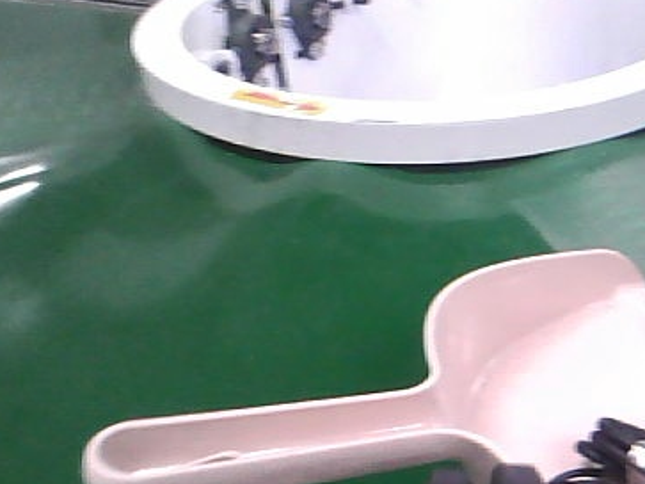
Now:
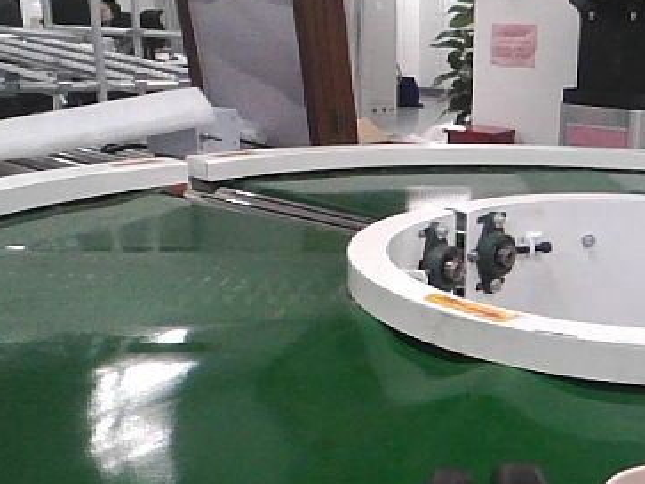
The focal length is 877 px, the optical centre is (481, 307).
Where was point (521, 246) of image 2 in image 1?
[335, 1]
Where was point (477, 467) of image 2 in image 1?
[313, 283]
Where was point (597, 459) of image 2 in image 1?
[433, 251]
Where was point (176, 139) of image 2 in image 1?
out of view
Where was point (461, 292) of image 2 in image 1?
[278, 68]
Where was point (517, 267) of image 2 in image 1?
[337, 25]
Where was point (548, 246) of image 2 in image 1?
out of view
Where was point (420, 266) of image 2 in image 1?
[226, 44]
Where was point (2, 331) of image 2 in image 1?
out of view
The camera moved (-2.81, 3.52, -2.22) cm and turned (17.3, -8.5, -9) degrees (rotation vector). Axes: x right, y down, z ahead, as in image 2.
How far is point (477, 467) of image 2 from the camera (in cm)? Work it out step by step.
Match in image 1: (313, 283)
Lens distortion: small
Without the rotation = (313, 283) rotated by (-17.3, 8.5, 9) degrees = (427, 535)
Disparity in y = 535 - 467 = 68 px
Pixels from centre = 535 - 307 = 228 px
Depth = (focal length * move down - pixels from centre * move ahead) / disparity = (877 * 3.52 - 228 * (-2.22)) / 68 = (3087.04 - (-506.16)) / 68 = 3593.2 / 68 = 52.8 cm
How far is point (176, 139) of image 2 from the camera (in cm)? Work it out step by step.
Match in image 1: out of view, so can't triangulate
Depth by eye ~ 182.9 cm
